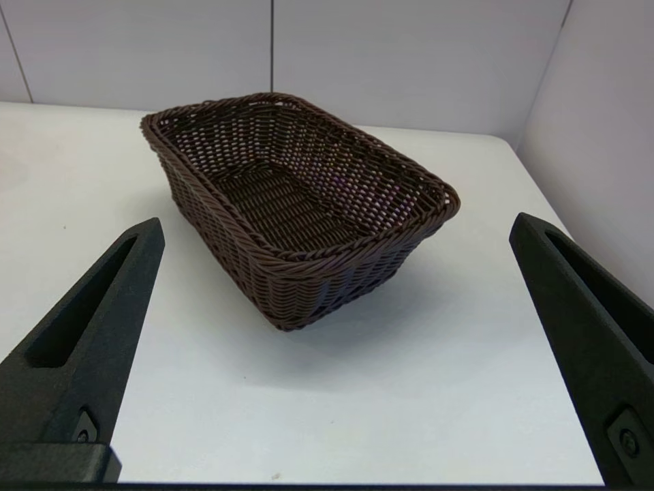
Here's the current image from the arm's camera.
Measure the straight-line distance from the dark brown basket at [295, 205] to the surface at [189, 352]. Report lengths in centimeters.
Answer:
21.4 centimeters
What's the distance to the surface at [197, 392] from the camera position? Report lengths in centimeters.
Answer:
30.5 centimeters
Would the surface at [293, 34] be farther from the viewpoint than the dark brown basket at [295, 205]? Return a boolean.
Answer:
true
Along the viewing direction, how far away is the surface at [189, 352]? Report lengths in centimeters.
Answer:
33.2 centimeters
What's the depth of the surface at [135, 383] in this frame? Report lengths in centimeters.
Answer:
30.6 centimeters
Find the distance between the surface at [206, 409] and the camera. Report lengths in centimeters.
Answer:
29.5 centimeters
